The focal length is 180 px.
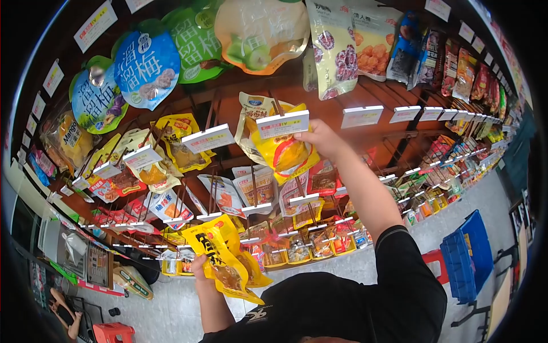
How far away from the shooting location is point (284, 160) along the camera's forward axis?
16.29 inches

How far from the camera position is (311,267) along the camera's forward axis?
1341 mm

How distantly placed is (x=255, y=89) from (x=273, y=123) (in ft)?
0.710

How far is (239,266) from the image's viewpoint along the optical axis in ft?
1.034

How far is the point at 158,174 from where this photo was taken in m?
0.440

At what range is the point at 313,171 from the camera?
0.649m

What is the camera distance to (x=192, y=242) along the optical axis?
38.8 centimetres

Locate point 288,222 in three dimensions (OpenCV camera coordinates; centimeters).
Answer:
(8.8, 25.4, 92.8)

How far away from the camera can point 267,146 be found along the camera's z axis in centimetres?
36.8

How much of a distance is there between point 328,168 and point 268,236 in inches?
20.00

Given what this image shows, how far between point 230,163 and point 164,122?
286mm

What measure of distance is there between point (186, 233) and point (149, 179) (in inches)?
8.58

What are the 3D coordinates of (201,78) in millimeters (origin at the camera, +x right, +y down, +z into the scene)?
(-130, -177, 269)

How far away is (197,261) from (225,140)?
30.2cm

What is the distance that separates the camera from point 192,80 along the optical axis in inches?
10.62

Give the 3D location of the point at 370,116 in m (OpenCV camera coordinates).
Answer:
(0.178, -0.108, 0.274)

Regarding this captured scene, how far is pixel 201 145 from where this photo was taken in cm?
27.6

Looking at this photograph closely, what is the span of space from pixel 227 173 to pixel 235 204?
146 millimetres
